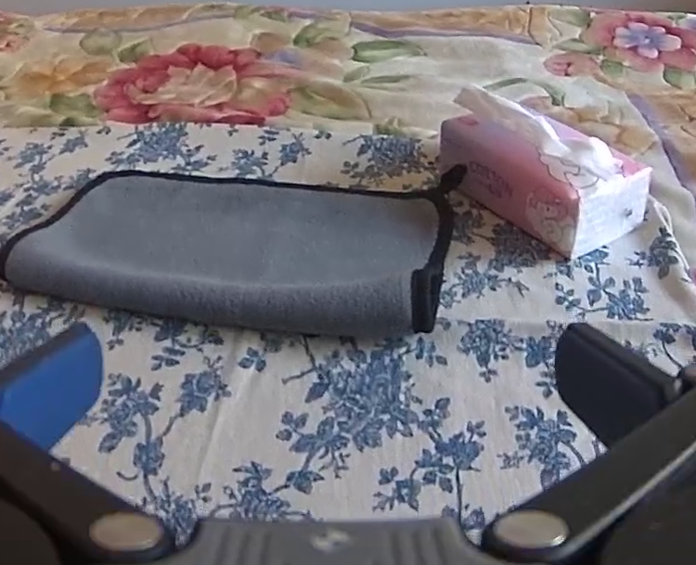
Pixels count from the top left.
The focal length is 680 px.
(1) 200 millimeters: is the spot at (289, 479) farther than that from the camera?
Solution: Yep.
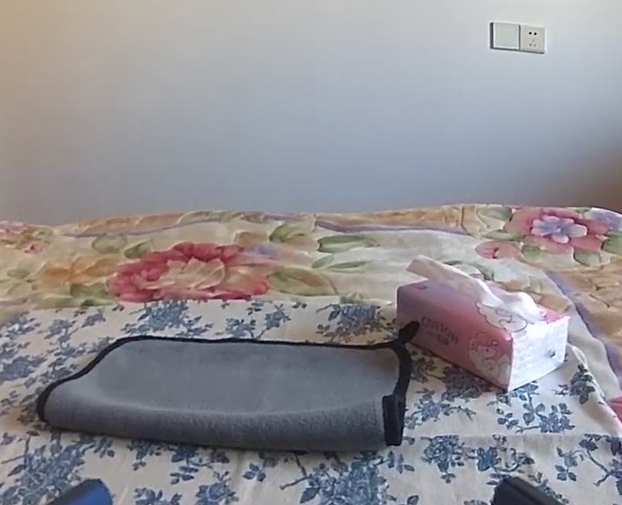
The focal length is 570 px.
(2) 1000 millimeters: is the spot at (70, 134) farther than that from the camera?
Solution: Yep.
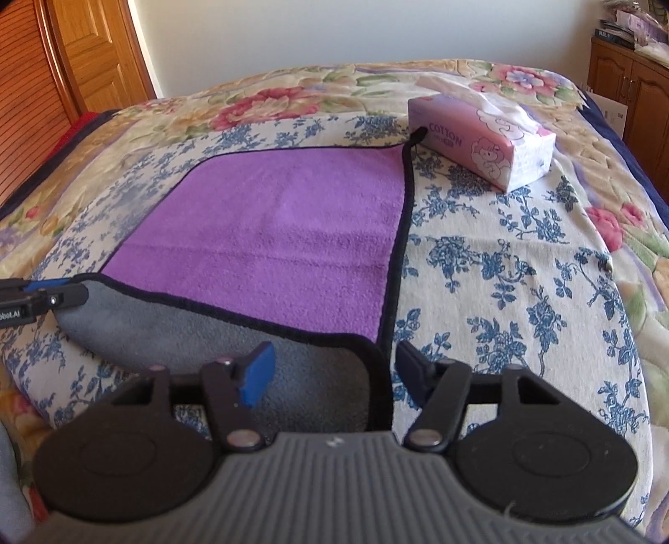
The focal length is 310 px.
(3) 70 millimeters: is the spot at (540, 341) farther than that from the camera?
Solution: Yep.
